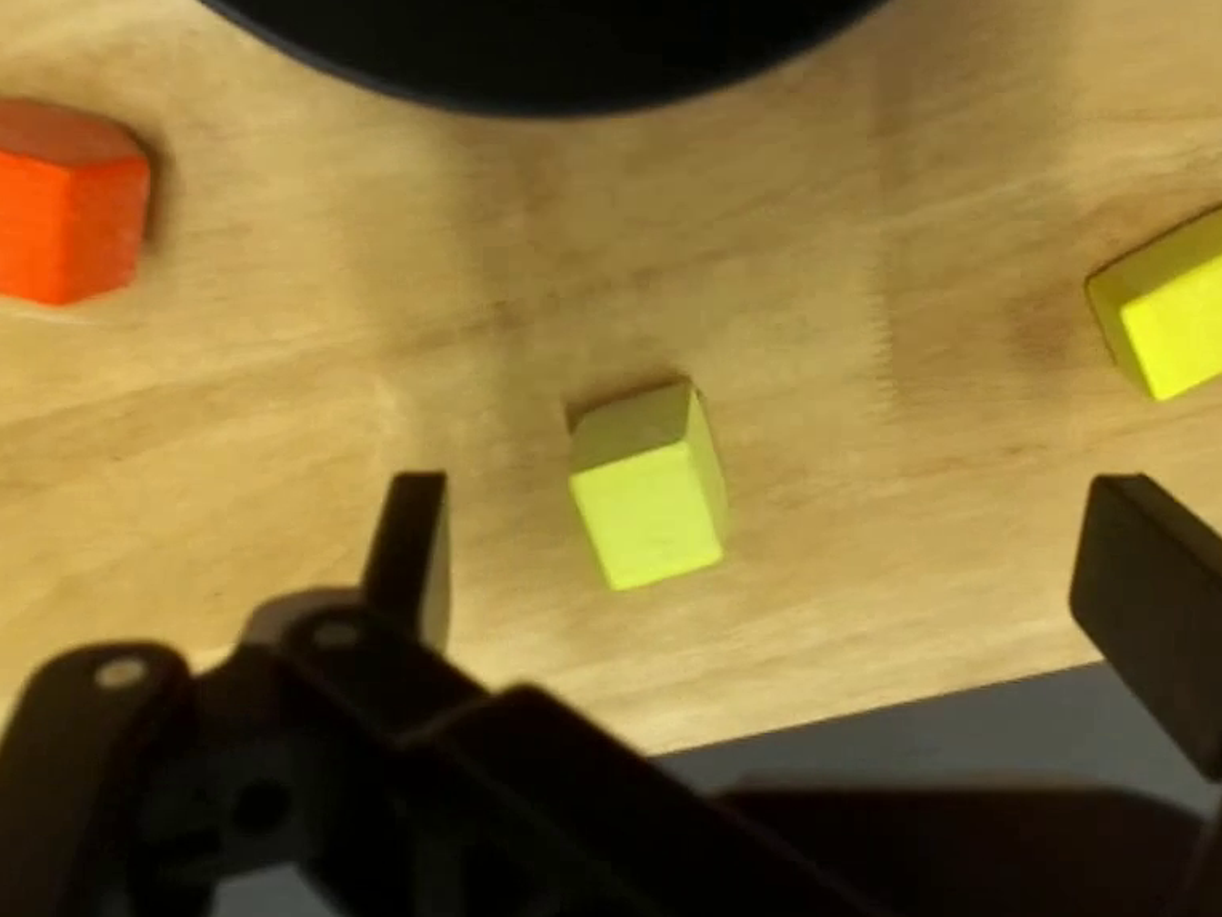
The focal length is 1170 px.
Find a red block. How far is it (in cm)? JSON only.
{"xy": [43, 175], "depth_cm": 21.6}
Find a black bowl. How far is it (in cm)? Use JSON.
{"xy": [677, 7], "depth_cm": 20.1}
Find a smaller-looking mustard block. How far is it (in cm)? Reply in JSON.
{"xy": [1195, 298], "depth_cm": 25.9}
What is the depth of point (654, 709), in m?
0.334
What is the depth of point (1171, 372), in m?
0.267
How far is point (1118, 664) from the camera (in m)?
0.152
